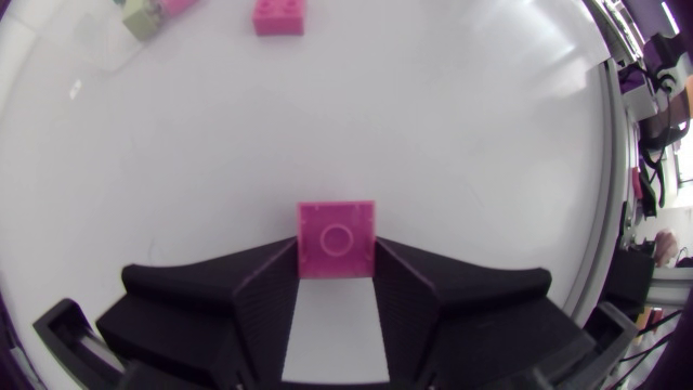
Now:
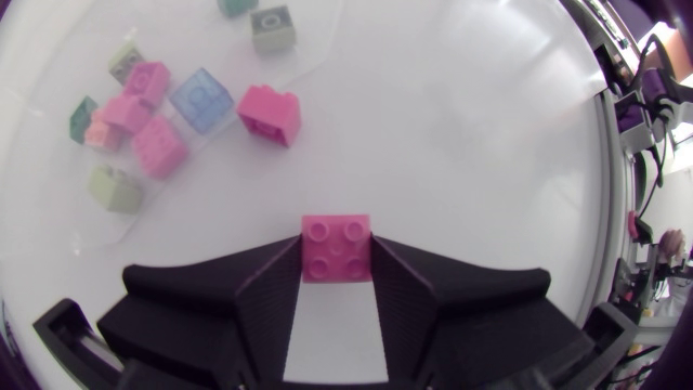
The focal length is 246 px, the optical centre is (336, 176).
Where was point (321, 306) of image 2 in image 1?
[288, 107]
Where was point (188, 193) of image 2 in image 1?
[196, 19]
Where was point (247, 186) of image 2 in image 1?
[248, 12]
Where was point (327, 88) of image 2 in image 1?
out of view
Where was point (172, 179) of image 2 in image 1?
[185, 13]
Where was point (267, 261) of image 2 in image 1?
on the gripper
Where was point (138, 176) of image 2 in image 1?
[155, 15]
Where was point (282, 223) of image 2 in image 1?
[270, 35]
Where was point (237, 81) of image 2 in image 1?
out of view
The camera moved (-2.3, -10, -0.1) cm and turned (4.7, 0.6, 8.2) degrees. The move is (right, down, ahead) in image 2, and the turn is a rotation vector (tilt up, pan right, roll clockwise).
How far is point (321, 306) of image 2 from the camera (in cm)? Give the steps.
In image 1: (288, 107)
Lens distortion: too large to triangulate
Estimated depth ≈ 13.3 cm
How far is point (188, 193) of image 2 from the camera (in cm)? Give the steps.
In image 1: (196, 19)
Lens distortion: too large to triangulate
Estimated depth ≈ 14.1 cm
